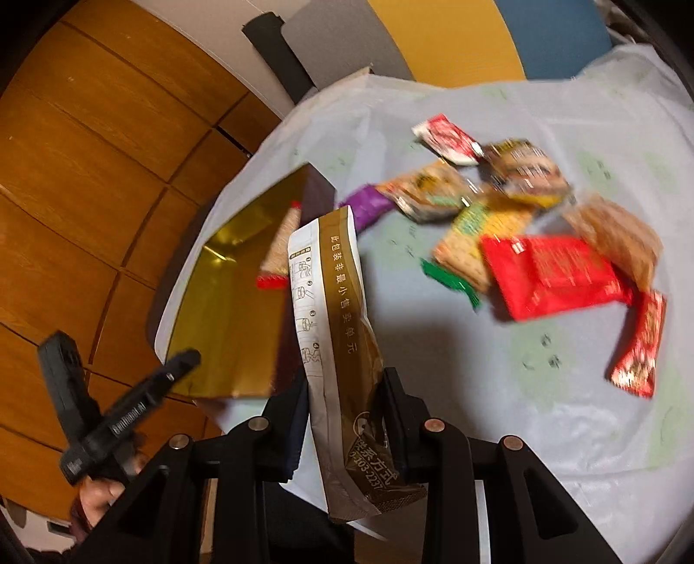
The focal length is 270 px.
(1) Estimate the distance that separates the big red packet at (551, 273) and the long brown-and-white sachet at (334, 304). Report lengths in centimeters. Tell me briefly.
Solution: About 11.9 cm.
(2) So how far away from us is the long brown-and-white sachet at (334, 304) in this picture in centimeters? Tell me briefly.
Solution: That's 11.7 cm.
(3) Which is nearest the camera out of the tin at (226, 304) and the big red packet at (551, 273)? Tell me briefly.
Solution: The big red packet.
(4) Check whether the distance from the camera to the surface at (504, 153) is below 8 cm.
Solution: No
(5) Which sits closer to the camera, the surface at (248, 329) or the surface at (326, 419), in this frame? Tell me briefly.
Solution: The surface at (326, 419), it seems.
